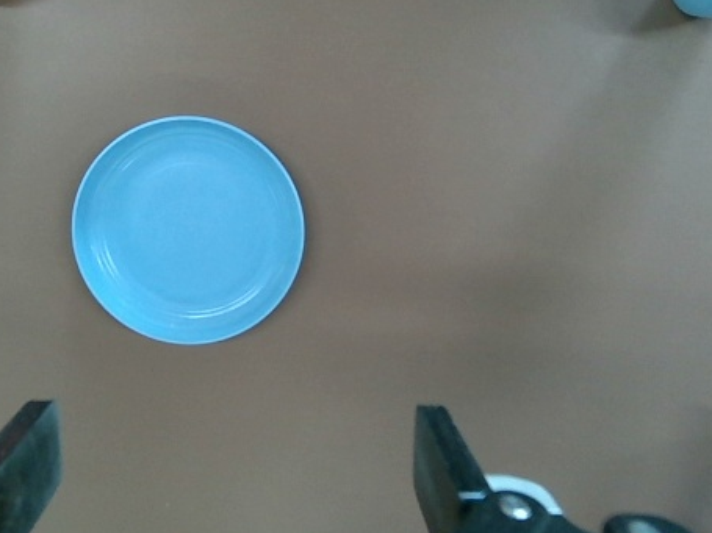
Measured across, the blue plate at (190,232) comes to 20 centimeters.
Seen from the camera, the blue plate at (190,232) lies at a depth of 54 centimeters.
